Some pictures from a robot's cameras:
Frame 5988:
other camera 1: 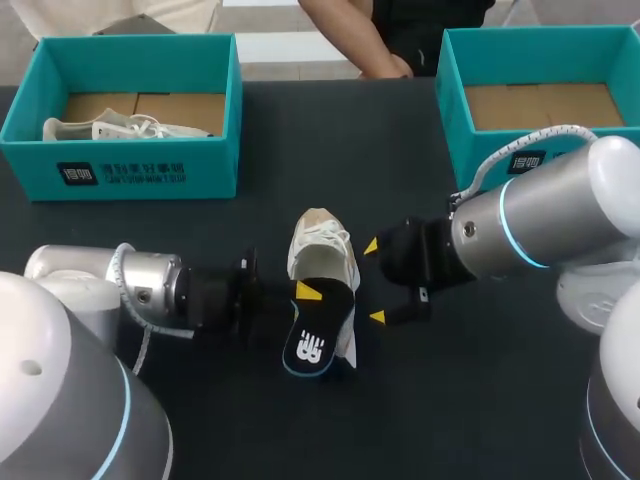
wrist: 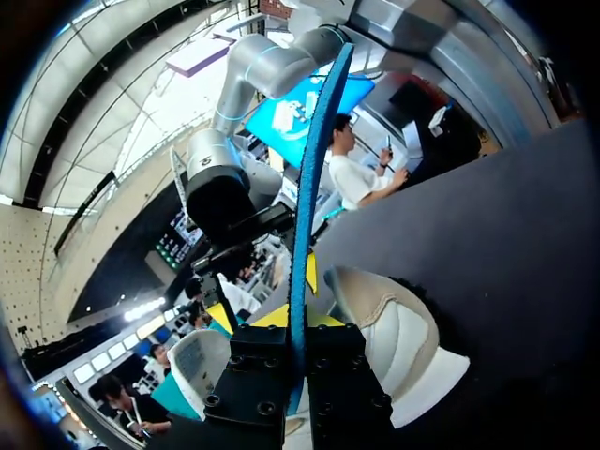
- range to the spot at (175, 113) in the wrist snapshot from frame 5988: 3626 millimetres
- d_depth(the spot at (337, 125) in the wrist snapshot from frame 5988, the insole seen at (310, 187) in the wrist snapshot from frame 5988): 1067 millimetres
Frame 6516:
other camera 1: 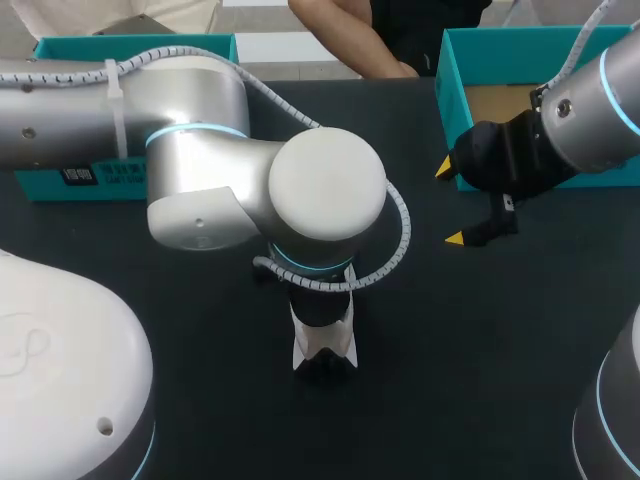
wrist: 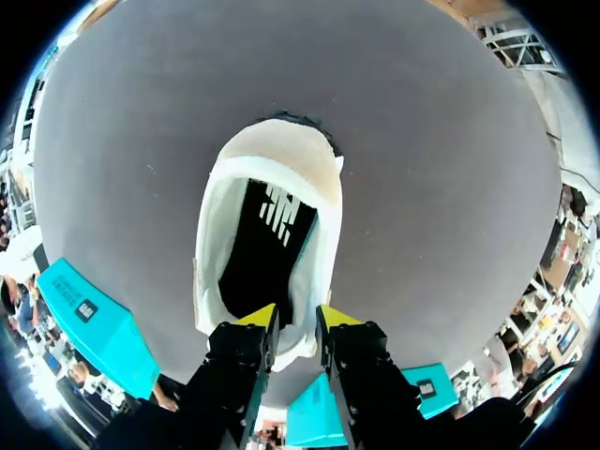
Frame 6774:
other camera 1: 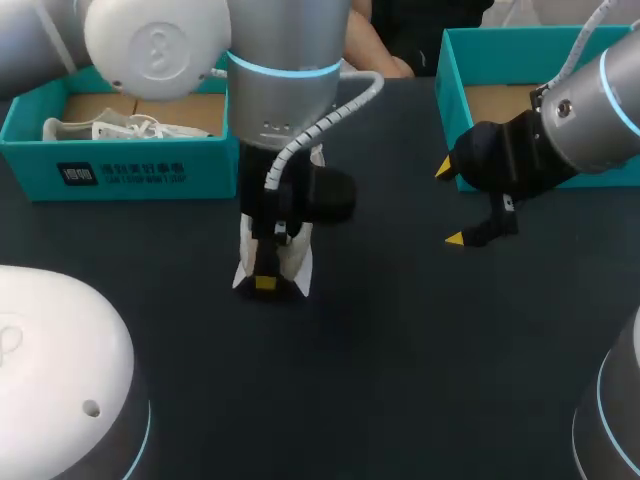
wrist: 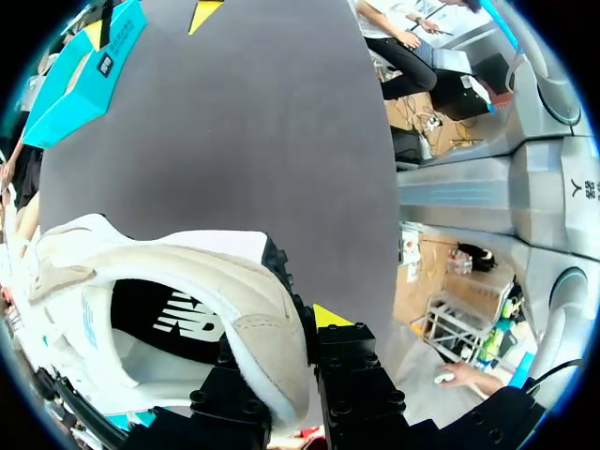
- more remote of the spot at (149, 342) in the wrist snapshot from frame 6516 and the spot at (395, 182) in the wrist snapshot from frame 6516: the spot at (149, 342) in the wrist snapshot from frame 6516
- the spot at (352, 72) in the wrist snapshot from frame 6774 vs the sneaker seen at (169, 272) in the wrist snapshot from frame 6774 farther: the spot at (352, 72) in the wrist snapshot from frame 6774
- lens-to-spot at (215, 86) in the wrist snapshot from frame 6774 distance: 282 millimetres
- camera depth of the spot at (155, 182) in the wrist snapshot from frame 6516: 181 millimetres
